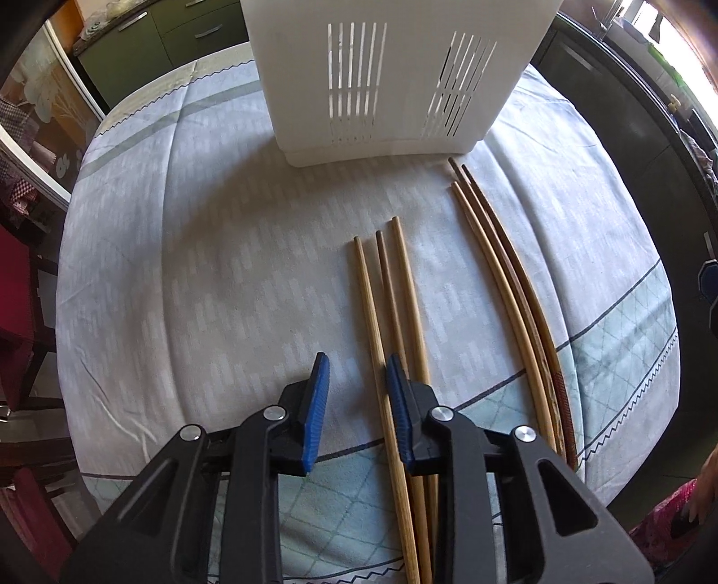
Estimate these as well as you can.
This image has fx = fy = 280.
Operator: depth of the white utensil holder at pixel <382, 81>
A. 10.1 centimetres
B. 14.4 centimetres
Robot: A
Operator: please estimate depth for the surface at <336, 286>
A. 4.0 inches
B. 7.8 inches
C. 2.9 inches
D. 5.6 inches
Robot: D
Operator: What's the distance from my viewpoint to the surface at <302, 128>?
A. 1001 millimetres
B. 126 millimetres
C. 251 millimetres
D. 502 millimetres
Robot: B
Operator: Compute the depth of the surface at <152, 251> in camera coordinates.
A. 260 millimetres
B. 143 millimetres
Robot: B
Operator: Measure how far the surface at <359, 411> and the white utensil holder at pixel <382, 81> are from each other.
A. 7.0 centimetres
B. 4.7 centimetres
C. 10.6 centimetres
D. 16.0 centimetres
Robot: D
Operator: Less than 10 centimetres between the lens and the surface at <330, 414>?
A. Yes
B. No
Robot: B
